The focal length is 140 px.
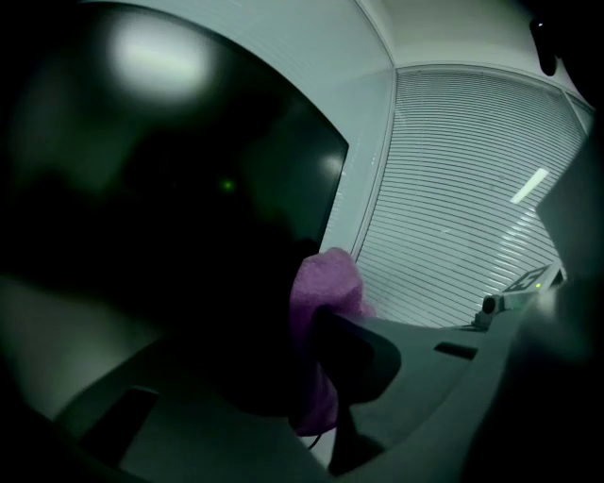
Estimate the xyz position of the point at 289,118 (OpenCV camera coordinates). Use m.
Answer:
(-0.008, -0.075, 0.071)

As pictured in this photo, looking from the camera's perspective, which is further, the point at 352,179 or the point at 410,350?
the point at 352,179

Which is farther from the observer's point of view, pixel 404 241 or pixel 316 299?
pixel 404 241

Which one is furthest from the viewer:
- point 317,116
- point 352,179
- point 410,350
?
point 352,179

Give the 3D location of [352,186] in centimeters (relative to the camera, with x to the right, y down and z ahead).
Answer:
(17.1, -18.9, 45.8)

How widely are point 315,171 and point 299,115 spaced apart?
0.129ft

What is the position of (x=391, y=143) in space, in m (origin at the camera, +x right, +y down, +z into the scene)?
(0.442, -0.487, 0.564)

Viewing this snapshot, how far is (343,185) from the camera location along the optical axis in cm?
42.2

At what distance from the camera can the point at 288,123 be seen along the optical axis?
2.80 inches

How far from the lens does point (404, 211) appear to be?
50.7cm

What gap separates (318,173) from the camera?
9.7 cm

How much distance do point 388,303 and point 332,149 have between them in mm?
601

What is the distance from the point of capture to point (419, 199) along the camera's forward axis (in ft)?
1.551

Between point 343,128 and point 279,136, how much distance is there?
407mm

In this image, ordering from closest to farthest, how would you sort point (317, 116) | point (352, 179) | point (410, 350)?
point (410, 350) < point (317, 116) < point (352, 179)

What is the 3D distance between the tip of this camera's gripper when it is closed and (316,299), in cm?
2.2

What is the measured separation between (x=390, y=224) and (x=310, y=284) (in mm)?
578

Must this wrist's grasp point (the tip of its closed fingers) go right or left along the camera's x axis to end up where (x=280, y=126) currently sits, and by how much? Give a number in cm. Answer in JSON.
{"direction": "left", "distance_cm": 2.1}

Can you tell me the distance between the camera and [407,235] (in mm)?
492

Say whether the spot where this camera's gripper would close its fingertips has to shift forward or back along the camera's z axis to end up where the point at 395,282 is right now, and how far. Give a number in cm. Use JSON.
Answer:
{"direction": "forward", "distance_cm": 38.2}

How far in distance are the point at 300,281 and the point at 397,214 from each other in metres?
0.597

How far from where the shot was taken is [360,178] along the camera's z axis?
0.488 m

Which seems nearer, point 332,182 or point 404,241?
point 332,182

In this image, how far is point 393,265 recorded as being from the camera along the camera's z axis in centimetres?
50.9

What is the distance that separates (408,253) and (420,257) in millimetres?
49

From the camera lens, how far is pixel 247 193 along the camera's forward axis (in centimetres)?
6.6

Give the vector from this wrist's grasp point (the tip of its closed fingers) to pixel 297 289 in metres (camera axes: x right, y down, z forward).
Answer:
(-0.011, -0.020, -0.014)
